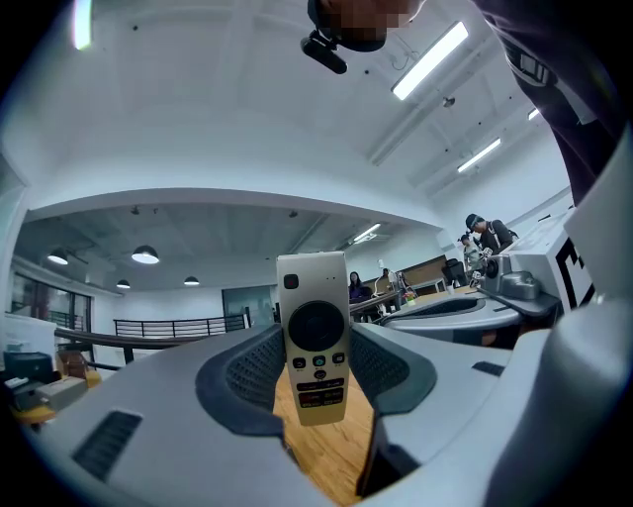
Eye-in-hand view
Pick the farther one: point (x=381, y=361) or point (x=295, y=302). point (x=295, y=302)
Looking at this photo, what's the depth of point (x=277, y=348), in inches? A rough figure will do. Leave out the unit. 3
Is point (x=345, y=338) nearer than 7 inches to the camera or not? yes
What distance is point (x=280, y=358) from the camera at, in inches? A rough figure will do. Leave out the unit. 3
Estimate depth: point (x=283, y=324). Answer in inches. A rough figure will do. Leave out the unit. 4
